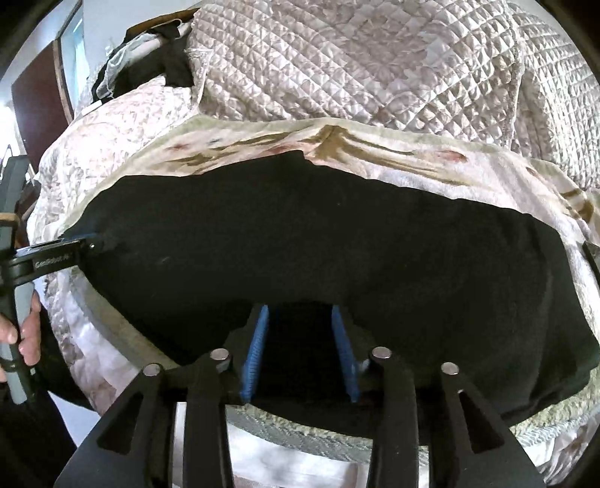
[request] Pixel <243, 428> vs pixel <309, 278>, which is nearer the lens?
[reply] Pixel <243, 428>
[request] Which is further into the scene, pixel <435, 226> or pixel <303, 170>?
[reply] Pixel <303, 170>
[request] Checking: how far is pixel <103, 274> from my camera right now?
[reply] 15.6 centimeters
